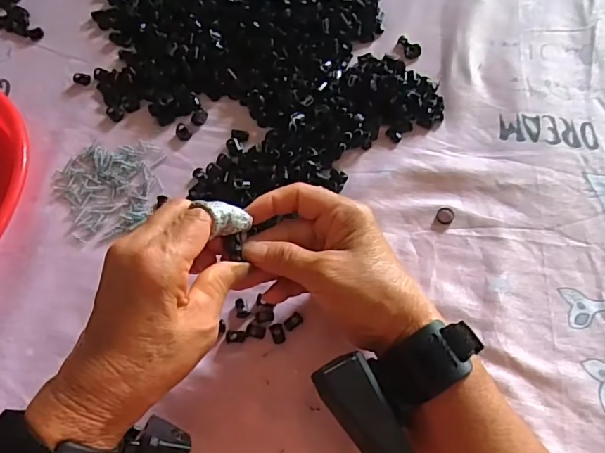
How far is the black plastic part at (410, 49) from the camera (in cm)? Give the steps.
Endpoints: (397, 41), (420, 54)
Real size ≈ 2.6 cm
Size in the image = √((420 − 397)² + (54 − 41)²) = 26 px
Focal length ≈ 490 px
Depth = focal length × real size ÷ size in the image = 490 × 2.6 ÷ 26 = 49.0 cm
